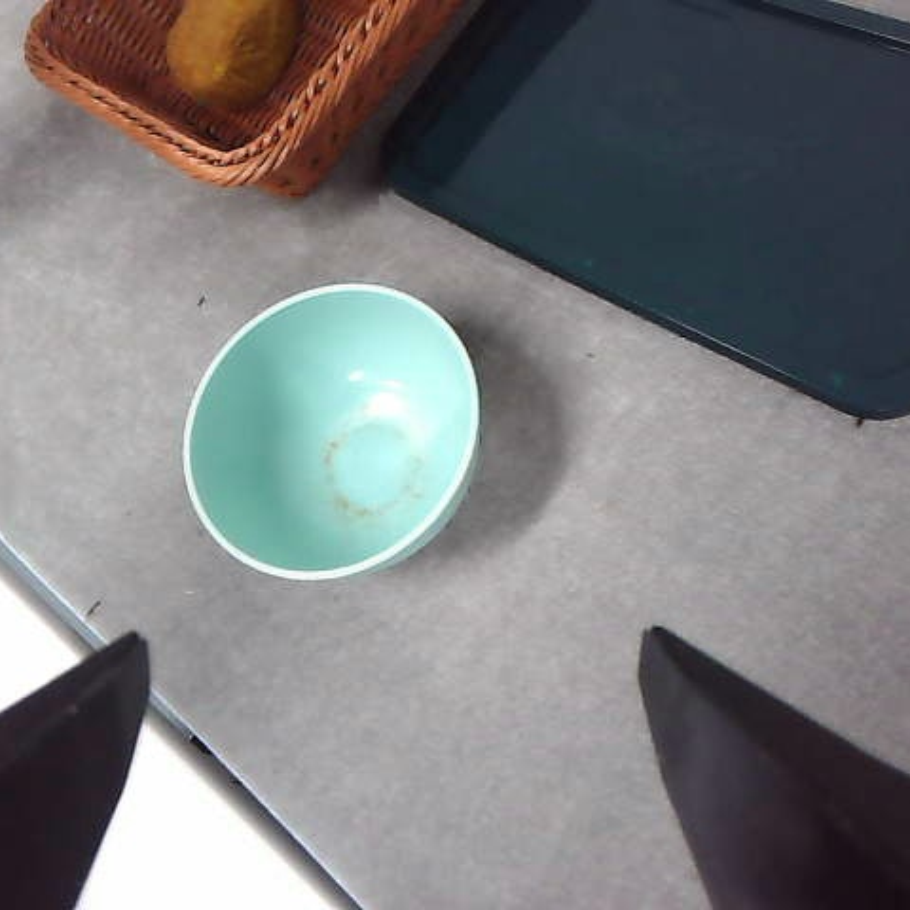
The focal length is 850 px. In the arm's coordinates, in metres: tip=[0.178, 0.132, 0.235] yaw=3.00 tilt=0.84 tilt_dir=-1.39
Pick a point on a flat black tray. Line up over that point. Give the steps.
Flat black tray: at (702, 190)
Spot straight below the gripper: (591, 762)
Gap right in the picture ≈ 0.068 m
Gap up in the picture ≈ 0.227 m
Picture right, in the arm's axes = (cos(yaw), sin(yaw)) = (cos(3.00), sin(3.00)) = (-0.990, 0.141)
Picture up, in the arm's axes = (-sin(yaw), cos(yaw)) = (-0.141, -0.990)
Move = gap right * picture right + gap up * picture up = 0.068 * (-0.990, 0.141) + 0.227 * (-0.141, -0.990) = (-0.099, -0.215) m
New position = tip + move = (0.178, 0.132) + (-0.099, -0.215) = (0.079, -0.083) m
Distance to move = sqrt((-0.099)^2 + (-0.215)^2) = 0.237 m
Already lined up (within 0.02 m)? 0.237 >= 0.02, so no
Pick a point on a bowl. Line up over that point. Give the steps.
Bowl: at (332, 429)
Spot straight below the gripper: (591, 762)
Gap right in the picture ≈ -0.099 m
Gap up in the picture ≈ 0.139 m
Picture right, in the arm's axes = (cos(yaw), sin(yaw)) = (cos(3.00), sin(3.00)) = (-0.990, 0.141)
Picture up, in the arm's axes = (-sin(yaw), cos(yaw)) = (-0.141, -0.990)
Move = gap right * picture right + gap up * picture up = -0.099 * (-0.990, 0.141) + 0.139 * (-0.141, -0.990) = (0.078, -0.152) m
New position = tip + move = (0.178, 0.132) + (0.078, -0.152) = (0.256, -0.020) m
Distance to move = sqrt(0.078^2 + (-0.152)^2) = 0.171 m
Already lined up (within 0.02 m)? 0.171 >= 0.02, so no
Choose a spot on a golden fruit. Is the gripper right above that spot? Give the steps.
Golden fruit: at (232, 42)
Spot straight below the gripper: (591, 762)
Gap right in the picture ≈ -0.138 m
Gap up in the picture ≈ 0.334 m
Picture right, in the arm's axes = (cos(yaw), sin(yaw)) = (cos(3.00), sin(3.00)) = (-0.990, 0.141)
Picture up, in the arm's axes = (-sin(yaw), cos(yaw)) = (-0.141, -0.990)
Move = gap right * picture right + gap up * picture up = -0.138 * (-0.990, 0.141) + 0.334 * (-0.141, -0.990) = (0.090, -0.350) m
New position = tip + move = (0.178, 0.132) + (0.090, -0.350) = (0.268, -0.218) m
Distance to move = sqrt(0.090^2 + (-0.350)^2) = 0.361 m
Lined up (within 0.02 m)? 0.361 >= 0.02, so no
